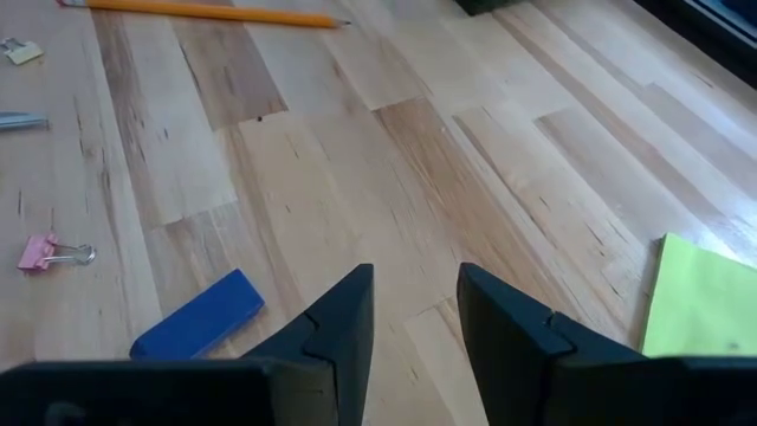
<question>Please estimate how far the small binder clip located at <38, 256> lies ahead of the gripper tips along its pointing axis.</question>
<answer>4.8 cm</answer>
<question>Looking down from my wrist, is the small binder clip located at <38, 256> off to my left? Yes or no?</question>
<answer>Yes</answer>
